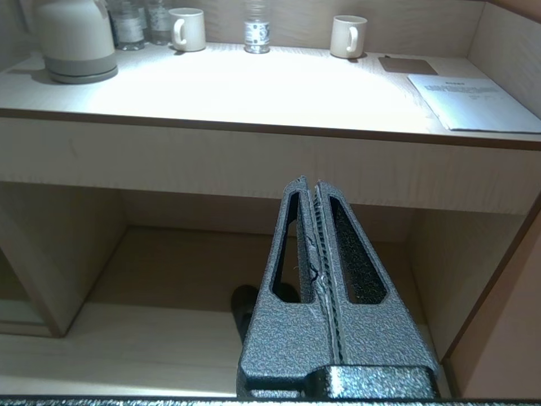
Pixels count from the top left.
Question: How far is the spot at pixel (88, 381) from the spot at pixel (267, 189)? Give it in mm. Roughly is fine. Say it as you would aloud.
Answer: Eight hundred ten millimetres

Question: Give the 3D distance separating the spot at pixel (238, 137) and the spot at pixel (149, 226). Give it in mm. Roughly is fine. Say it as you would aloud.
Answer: One thousand two millimetres

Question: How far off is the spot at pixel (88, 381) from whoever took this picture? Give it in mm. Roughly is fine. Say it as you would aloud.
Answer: One thousand fifty-one millimetres

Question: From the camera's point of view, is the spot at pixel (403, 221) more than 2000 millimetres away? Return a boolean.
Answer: False

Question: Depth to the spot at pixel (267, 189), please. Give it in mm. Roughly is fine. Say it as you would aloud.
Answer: Seven hundred thirty-one millimetres

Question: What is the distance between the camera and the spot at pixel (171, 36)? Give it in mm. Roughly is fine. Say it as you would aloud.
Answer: One thousand twenty-three millimetres

